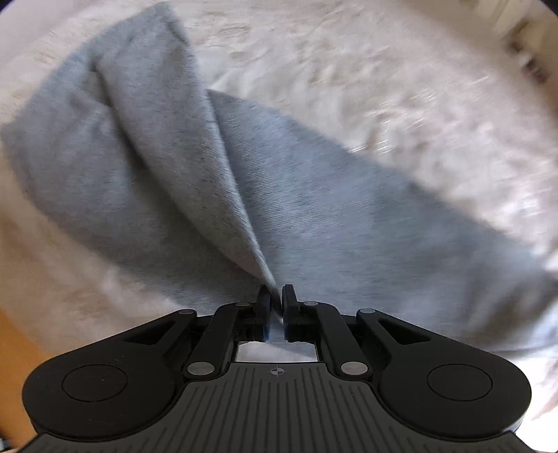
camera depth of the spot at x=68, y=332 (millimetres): 152
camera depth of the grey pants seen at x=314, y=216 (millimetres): 206
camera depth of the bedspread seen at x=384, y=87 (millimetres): 304
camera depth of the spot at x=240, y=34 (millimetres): 310
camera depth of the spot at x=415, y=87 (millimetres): 322
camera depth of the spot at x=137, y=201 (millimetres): 192
